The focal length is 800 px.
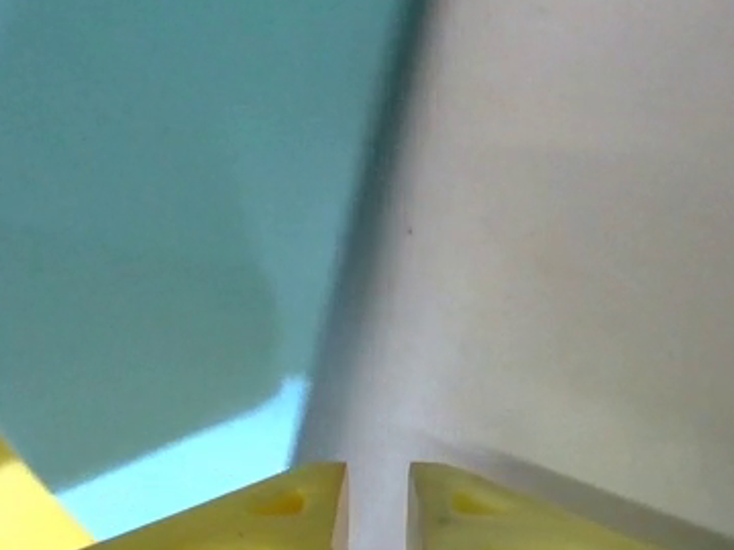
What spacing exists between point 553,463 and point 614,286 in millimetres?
27

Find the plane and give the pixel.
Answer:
(127, 31)

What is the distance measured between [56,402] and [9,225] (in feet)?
0.08

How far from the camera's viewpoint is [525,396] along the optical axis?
9.2cm

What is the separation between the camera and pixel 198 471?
0.353 ft

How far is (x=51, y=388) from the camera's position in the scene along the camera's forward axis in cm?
9.9

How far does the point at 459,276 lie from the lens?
9.1cm

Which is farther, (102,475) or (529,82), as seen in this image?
(102,475)

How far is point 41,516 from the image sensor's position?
101 mm

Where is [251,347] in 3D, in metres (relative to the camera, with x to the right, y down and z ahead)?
(-0.014, 0.009, 0.101)

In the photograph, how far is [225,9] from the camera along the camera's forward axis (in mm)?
79

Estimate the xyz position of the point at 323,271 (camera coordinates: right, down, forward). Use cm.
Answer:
(-0.5, 0.0, 9.7)

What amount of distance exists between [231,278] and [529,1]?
0.05 m

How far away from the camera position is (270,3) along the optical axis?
0.258 ft

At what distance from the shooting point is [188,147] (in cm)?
8.7

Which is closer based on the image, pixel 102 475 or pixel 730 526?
pixel 730 526

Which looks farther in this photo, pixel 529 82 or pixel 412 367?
pixel 412 367

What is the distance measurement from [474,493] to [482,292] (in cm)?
2.1
